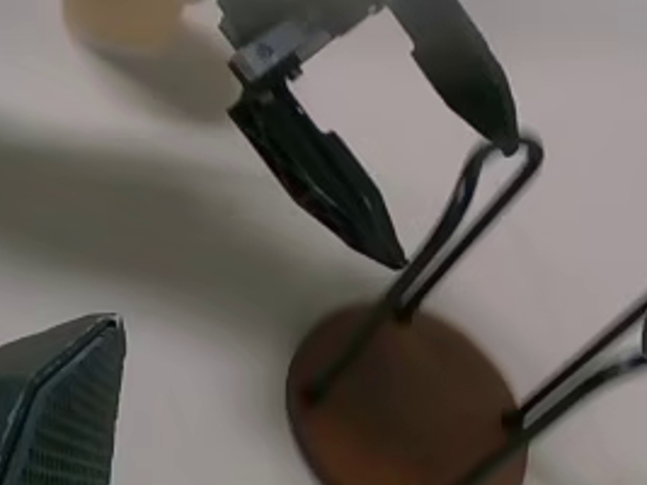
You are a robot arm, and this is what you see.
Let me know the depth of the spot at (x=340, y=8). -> ~30.9 cm
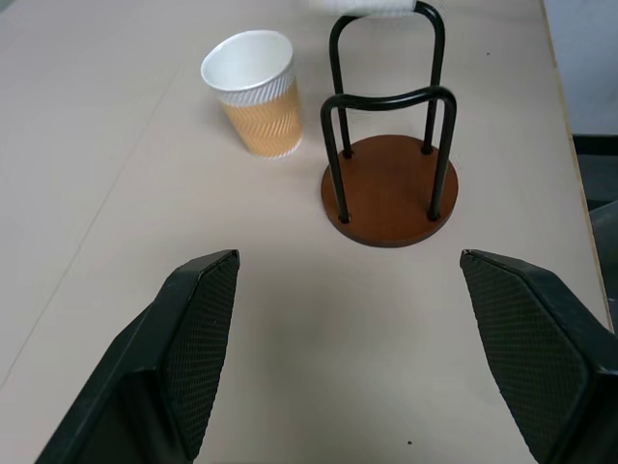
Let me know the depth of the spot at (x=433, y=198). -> ~24.6 cm
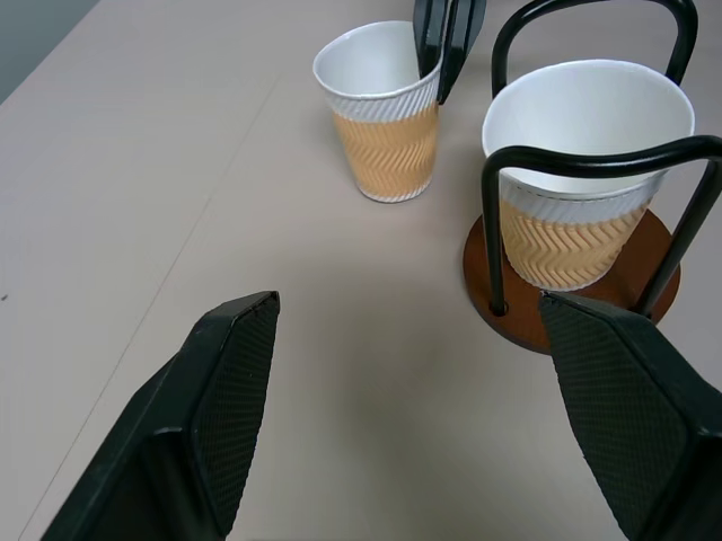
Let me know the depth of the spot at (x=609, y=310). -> ~8.1 cm
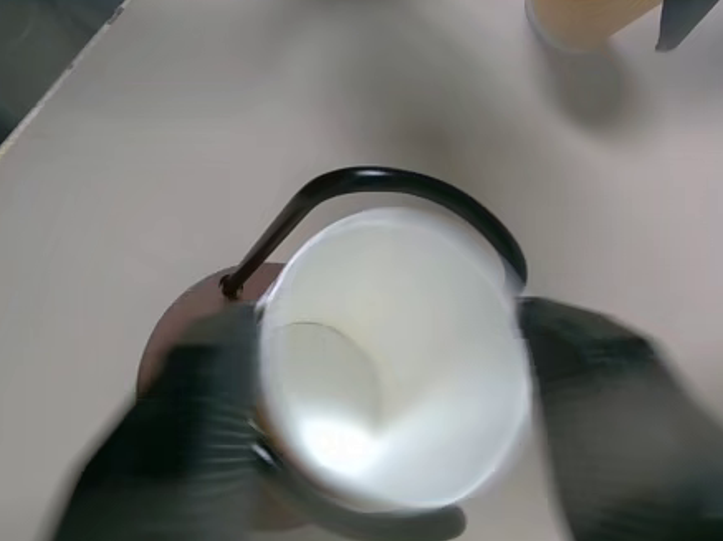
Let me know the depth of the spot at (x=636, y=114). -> ~39.4 cm
